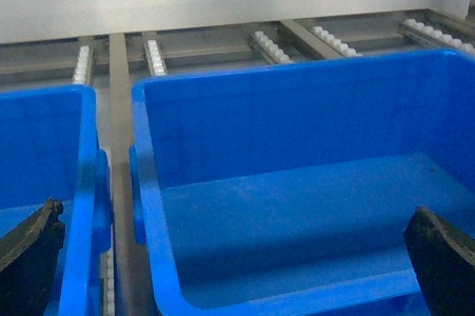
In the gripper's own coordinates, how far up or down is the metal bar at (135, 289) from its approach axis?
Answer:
Down by 27.6 centimetres.
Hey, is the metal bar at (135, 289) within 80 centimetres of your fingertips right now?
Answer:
Yes.
